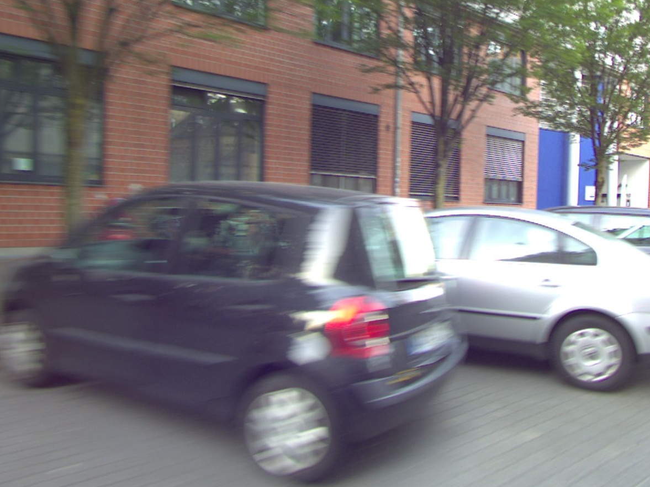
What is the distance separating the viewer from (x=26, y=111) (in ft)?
33.6

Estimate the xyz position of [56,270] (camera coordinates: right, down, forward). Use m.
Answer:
(-1.91, 0.18, 4.03)

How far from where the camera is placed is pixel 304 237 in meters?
3.10

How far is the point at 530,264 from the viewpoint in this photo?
4693 millimetres

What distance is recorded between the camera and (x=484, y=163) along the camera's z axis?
18015 mm

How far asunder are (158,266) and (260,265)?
812 mm

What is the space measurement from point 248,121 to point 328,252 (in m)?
12.4

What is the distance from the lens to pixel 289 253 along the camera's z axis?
3.07 metres

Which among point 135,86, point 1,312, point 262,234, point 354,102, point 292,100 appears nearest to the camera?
point 262,234

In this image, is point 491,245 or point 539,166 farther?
point 539,166

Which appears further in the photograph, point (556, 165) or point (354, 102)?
point (556, 165)

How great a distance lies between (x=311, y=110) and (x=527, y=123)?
9584 mm

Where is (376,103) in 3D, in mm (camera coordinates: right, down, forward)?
(1453, -3726, 15006)

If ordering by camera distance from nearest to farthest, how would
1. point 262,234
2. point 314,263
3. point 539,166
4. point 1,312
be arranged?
point 314,263, point 262,234, point 1,312, point 539,166

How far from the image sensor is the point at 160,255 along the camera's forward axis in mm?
3547

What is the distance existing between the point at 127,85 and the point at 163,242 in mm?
8624

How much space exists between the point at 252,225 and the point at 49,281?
1.75m

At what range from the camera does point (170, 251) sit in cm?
358

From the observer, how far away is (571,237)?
4684 millimetres

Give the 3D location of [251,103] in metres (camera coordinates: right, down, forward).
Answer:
(-1.94, -3.59, 14.60)

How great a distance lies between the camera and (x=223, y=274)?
10.7ft

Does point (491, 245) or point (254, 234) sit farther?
point (491, 245)

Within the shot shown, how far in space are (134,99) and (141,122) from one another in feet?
1.49
